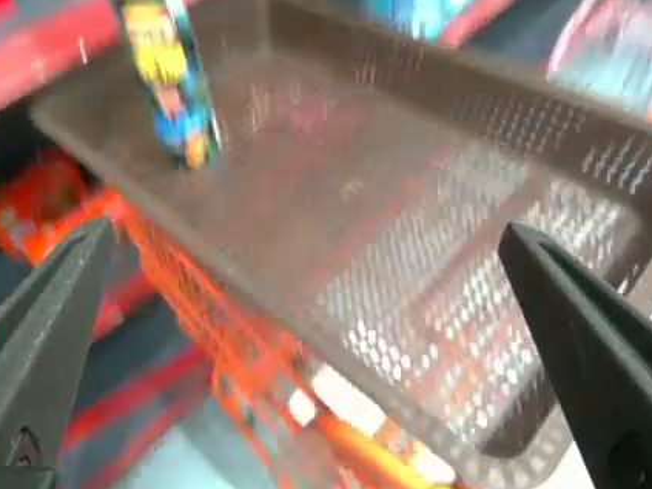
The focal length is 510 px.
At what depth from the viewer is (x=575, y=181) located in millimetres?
469

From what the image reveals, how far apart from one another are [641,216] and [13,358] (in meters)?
0.477

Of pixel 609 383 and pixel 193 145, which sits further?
pixel 193 145

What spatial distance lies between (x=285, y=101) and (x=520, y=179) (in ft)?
0.805

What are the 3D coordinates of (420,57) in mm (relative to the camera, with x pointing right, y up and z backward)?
(89, 179, -498)

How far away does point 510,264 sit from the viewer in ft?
0.407

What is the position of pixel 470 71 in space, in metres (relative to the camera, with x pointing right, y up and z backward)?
(0.130, 0.156, -0.475)

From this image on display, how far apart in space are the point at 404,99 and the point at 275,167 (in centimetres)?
15.5

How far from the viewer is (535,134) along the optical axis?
0.471 meters

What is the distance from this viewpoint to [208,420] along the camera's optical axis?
3.602ft

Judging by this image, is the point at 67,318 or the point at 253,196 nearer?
the point at 67,318

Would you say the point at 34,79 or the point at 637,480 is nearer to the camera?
the point at 637,480

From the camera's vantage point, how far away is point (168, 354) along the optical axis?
1.081 meters

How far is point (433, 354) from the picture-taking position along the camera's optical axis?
0.389 meters

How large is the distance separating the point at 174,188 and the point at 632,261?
39.4 cm

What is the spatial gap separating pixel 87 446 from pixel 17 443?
1102 millimetres

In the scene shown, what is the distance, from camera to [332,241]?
17.48 inches

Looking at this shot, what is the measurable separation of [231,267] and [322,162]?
172 mm

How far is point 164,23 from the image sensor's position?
36.4cm

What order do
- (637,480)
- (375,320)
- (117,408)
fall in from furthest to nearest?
(117,408), (375,320), (637,480)

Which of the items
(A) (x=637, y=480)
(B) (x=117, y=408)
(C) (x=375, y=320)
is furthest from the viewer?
(B) (x=117, y=408)

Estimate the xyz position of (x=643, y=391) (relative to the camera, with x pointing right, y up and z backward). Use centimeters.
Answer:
(4.7, -2.2, -8.0)

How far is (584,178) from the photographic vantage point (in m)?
0.464
